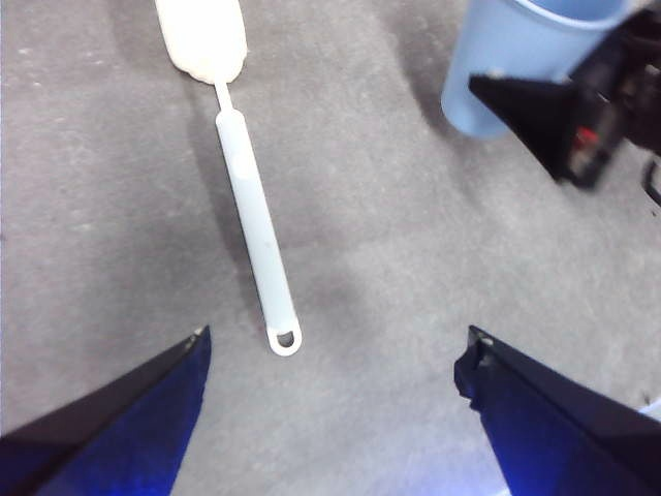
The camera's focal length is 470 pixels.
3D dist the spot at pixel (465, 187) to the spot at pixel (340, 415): 7.7 in
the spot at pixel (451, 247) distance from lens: 13.5 in
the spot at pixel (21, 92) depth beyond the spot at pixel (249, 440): 9.5 in
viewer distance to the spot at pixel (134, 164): 12.2 in
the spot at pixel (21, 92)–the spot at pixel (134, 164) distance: 3.5 in
